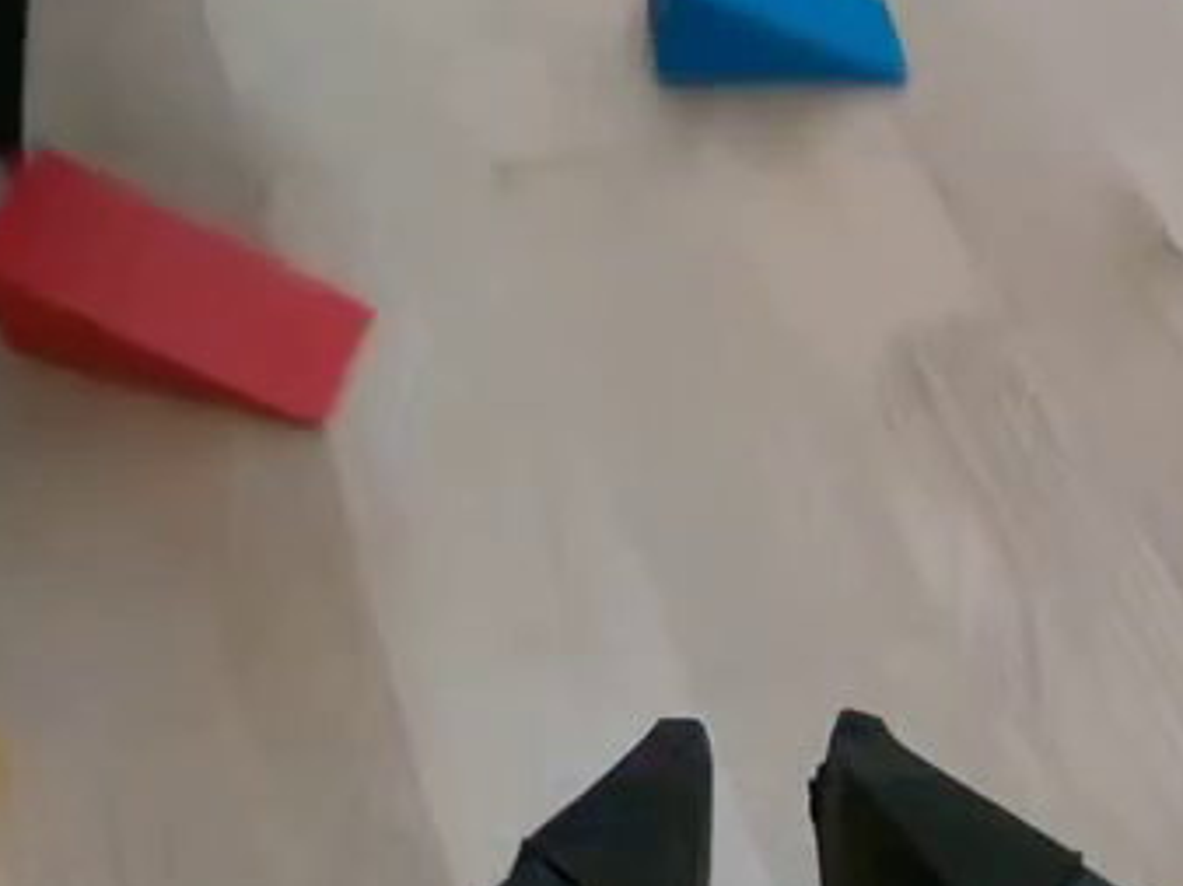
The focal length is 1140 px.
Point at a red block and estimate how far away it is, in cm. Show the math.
Location: (124, 292)
Endpoints: (120, 381), (199, 224)
Size in pixels = √((199 − 120)² + (381 − 224)²) = 176 px
True size ≈ 3.2 cm
Depth = focal length × true size ÷ size in pixels = 1140 × 3.2 ÷ 176 = 20.7 cm
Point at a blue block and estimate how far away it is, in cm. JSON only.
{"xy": [764, 19], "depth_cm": 24.8}
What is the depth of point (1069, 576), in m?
0.210
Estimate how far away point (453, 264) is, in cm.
23.0
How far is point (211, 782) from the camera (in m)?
0.178
